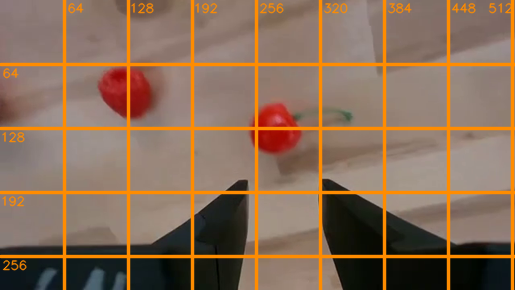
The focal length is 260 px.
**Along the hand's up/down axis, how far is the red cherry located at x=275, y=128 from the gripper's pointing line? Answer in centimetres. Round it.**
up by 2

